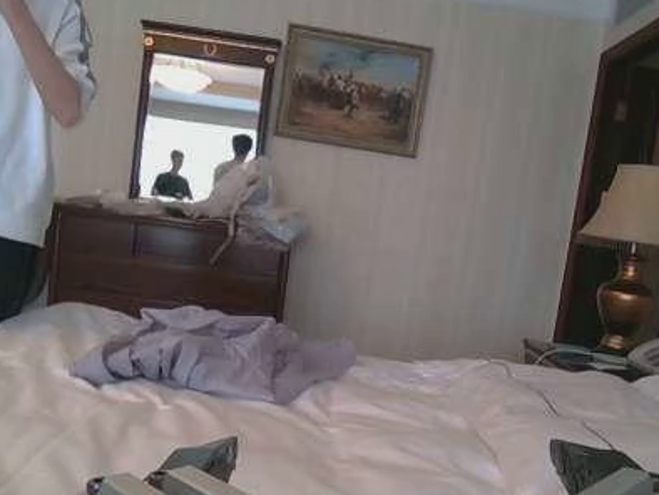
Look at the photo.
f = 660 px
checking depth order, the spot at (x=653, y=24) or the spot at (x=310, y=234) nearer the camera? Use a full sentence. Looking at the spot at (x=653, y=24) and the spot at (x=310, y=234), the camera sits closer to the spot at (x=653, y=24).
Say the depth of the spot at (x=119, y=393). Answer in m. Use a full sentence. The depth of the spot at (x=119, y=393) is 1.12 m.
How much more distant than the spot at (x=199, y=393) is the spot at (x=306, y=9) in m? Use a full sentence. The range offset of the spot at (x=306, y=9) beyond the spot at (x=199, y=393) is 2.48 m.
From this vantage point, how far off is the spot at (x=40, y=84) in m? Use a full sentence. The distance between the lens and the spot at (x=40, y=84) is 1.50 m.
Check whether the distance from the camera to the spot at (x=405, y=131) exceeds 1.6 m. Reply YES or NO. YES
